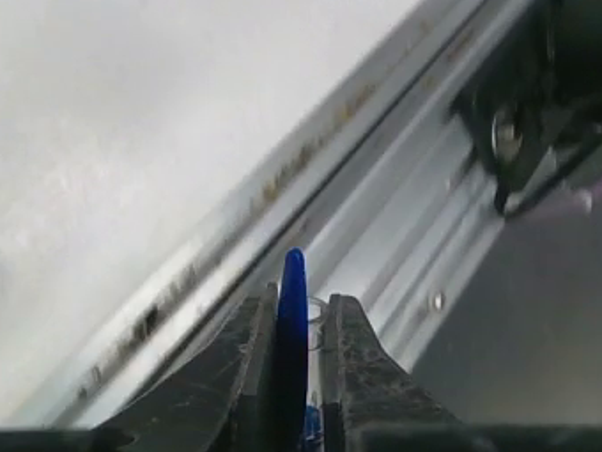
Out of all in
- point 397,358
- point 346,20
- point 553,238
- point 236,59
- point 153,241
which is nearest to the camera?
point 153,241

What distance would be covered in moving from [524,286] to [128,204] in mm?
255

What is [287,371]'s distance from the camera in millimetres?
121

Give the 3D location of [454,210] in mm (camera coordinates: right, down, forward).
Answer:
(79, -8, 353)

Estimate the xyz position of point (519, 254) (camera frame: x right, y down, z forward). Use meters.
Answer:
(0.126, 0.016, 0.395)

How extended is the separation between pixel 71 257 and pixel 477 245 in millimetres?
221

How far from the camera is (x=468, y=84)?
1.169 feet

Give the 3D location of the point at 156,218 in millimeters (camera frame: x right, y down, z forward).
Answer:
(-50, -2, 241)

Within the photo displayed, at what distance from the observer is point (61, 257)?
0.720 ft

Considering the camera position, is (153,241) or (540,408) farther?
(540,408)

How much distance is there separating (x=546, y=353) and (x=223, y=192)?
0.254 metres

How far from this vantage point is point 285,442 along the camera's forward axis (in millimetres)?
121

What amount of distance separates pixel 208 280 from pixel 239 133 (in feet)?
0.186

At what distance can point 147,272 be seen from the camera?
0.240m

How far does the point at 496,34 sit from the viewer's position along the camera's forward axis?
1.232ft

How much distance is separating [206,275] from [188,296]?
0.034ft

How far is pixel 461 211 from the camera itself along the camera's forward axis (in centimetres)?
35.8

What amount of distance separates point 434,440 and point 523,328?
389 mm

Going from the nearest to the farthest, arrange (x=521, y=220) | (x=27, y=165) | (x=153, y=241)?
(x=27, y=165)
(x=153, y=241)
(x=521, y=220)

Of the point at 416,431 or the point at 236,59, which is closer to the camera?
the point at 416,431

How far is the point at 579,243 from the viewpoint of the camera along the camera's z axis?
445 millimetres

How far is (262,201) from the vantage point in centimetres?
27.3

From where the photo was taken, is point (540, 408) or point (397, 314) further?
point (540, 408)
